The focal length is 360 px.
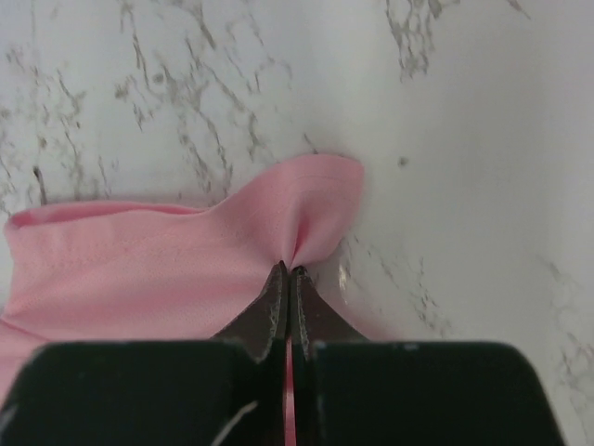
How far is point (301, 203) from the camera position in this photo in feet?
0.479

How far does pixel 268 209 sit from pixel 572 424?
0.563 ft

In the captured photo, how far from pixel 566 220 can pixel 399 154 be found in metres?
0.079

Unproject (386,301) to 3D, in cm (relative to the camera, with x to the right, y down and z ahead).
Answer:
(4.0, 3.4, 15.8)

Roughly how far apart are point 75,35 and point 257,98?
2.98 inches

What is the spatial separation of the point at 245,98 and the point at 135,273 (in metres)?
0.084

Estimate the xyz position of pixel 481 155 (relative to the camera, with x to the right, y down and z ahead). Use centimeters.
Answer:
(7.8, -2.9, 15.1)

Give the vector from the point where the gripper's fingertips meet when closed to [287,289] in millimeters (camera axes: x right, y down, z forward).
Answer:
(-1, 0, -34)

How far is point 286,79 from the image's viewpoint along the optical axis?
0.478ft

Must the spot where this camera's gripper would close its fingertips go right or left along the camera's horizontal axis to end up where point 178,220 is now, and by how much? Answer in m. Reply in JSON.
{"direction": "left", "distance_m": 0.045}

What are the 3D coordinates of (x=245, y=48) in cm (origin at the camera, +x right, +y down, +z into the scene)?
(-2.0, -7.0, 14.4)

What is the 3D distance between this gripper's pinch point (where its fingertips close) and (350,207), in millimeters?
37

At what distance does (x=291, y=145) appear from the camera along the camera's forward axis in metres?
0.149

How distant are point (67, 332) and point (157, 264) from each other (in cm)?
4.9

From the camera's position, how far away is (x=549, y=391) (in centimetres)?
16.5

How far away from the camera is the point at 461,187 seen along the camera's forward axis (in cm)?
15.2

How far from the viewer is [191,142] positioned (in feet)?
0.485

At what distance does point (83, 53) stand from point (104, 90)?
0.053 ft

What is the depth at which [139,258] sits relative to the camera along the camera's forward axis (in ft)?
0.484

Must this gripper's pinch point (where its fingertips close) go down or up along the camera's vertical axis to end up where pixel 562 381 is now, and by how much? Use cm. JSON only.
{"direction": "down", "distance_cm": 5.1}

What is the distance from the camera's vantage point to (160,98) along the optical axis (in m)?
0.145

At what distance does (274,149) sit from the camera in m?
0.149
